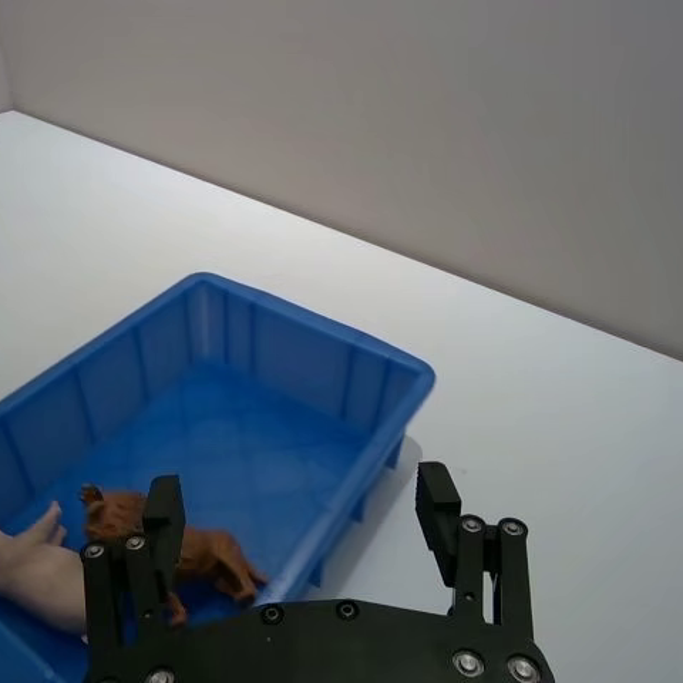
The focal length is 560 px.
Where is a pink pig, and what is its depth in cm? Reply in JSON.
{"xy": [24, 568], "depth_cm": 25.8}
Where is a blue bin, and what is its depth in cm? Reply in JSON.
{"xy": [278, 409], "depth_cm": 38.7}
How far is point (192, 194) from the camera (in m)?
0.646
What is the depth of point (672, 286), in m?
0.445
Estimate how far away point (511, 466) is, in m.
0.366
